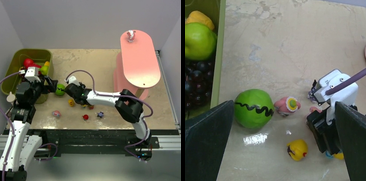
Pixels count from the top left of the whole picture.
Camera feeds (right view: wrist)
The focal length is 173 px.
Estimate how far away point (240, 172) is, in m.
0.333
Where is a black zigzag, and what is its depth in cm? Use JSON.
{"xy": [251, 108], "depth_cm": 31.9}
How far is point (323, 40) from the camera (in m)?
0.579
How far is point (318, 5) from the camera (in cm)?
66.4
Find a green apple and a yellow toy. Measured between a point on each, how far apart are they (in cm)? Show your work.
Green apple: pixel (195, 40), depth ≈ 30.3 cm
Yellow toy: pixel (297, 149), depth ≈ 33.6 cm
Offset across the image ≈ 27.5 cm
Depth offset = 33.6 − 30.3 = 3.3 cm
Straight-line distance = √(offset across the image² + depth offset²) = √(27.5² + 3.3²) = 27.7 cm
